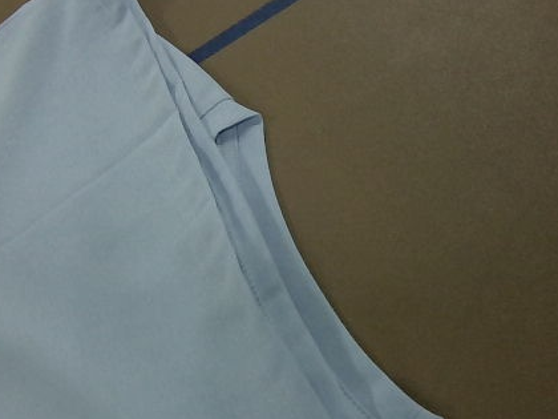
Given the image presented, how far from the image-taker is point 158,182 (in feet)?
1.029

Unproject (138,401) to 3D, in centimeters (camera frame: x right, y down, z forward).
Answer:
(-6.3, 8.6, 27.5)

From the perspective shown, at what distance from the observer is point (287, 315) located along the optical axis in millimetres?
260

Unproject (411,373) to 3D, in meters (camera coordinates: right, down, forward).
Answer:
(0.050, 0.062, 0.233)

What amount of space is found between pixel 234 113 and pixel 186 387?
133 millimetres

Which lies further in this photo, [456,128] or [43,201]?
[43,201]

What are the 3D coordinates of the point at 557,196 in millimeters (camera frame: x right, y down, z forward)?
(106, -5, 233)

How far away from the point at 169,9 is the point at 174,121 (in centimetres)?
7.6

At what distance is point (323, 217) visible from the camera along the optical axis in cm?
27.0

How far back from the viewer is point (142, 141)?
1.077 ft

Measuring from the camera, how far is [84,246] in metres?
0.319

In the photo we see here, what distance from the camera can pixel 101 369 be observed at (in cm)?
28.9

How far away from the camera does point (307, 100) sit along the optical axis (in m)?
0.294

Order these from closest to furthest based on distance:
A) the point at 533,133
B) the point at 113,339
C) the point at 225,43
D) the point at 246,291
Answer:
the point at 533,133 → the point at 246,291 → the point at 113,339 → the point at 225,43

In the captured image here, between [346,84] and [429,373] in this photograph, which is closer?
[429,373]

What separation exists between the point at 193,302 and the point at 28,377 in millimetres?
97

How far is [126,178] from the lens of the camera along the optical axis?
32.4 cm

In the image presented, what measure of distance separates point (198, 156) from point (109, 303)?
8.5 centimetres

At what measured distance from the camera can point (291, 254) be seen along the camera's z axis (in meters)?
0.270

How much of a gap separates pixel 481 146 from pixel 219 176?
0.401 feet

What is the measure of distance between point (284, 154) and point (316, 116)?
0.024 metres

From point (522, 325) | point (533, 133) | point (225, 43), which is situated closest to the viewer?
point (522, 325)
